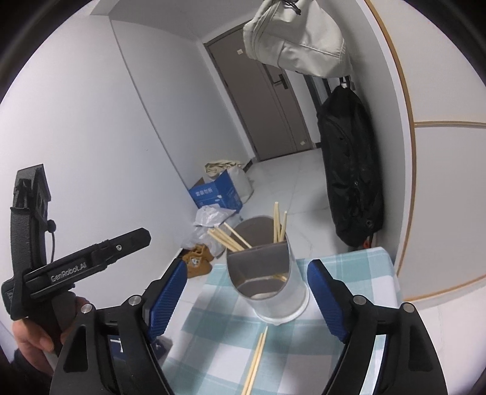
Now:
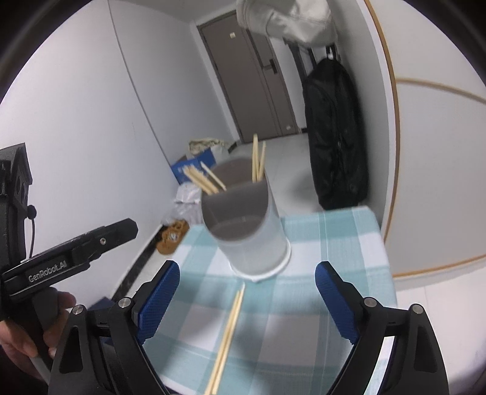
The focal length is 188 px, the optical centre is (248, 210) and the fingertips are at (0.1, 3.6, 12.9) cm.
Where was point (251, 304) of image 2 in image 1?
[273, 344]
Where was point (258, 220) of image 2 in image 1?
[280, 279]
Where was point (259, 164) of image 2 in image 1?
[280, 227]
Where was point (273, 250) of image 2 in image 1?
[293, 298]
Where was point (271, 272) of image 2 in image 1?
[291, 316]
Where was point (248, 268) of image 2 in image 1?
[271, 315]
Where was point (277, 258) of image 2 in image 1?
[297, 304]
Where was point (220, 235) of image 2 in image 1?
[246, 292]
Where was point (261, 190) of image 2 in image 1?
[282, 251]
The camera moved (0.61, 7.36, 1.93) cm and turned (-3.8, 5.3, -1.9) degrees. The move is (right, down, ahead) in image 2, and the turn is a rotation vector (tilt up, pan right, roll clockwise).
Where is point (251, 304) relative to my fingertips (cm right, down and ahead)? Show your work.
Same point in image 1: (273, 344)
Lens distortion: too large to triangulate
Estimated depth ~ 26.7 cm
Right of the camera ~ 0.5 cm
Down from the camera ~ 14.6 cm
Offset = (right, down, depth) - fingertips = (0.5, 14.6, 26.7) - (0.1, 3.6, 12.9) = (0.4, 11.0, 13.8) cm
Between the fingers? no
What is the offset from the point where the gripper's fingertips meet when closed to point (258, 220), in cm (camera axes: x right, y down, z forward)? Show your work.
Same point in image 1: (280, 279)
Lens distortion: too large to triangulate
Estimated depth ~ 25.1 cm
Right of the camera = (x - centre x) * depth / focal length = (258 - 248) * 25.1 / 188 = 1.3 cm
Down from the camera = (y - centre y) * depth / focal length = (220 - 210) * 25.1 / 188 = 1.3 cm
Offset = (right, down, depth) - fingertips = (1.3, 1.3, 25.1) - (0.1, 3.6, 12.9) = (1.2, -2.3, 12.2) cm
Between the fingers? no
